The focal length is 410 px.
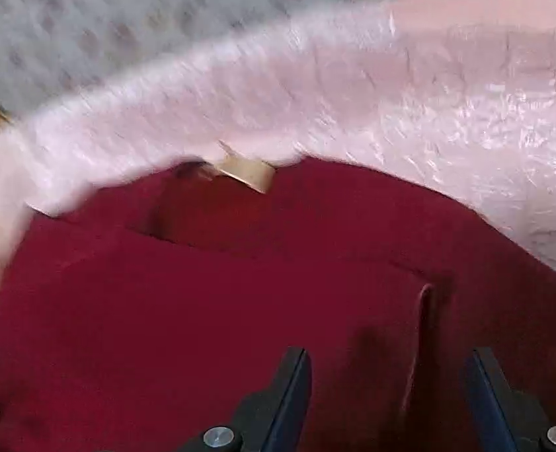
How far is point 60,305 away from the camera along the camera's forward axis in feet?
0.731

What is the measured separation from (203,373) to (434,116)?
182 mm

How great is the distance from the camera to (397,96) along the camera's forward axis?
0.220 m

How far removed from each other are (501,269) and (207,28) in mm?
270

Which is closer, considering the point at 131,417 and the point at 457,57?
the point at 131,417

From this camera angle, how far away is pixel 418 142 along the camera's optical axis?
0.221m

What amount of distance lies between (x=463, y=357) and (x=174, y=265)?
0.510 ft

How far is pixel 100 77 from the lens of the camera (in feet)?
1.233

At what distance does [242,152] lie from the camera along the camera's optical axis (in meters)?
0.293

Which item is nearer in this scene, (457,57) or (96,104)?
(457,57)

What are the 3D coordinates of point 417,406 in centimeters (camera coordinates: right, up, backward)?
(4.6, -6.2, -12.4)

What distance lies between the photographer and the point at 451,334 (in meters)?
0.137

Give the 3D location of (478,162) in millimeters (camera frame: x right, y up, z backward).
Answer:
(107, 36, -200)

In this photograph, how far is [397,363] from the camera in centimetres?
13.5

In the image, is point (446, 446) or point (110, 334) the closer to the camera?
point (446, 446)

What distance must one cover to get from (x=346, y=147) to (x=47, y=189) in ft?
1.138

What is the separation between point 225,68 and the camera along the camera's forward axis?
0.857ft

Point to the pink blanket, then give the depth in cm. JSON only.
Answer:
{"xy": [544, 104], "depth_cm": 18.1}
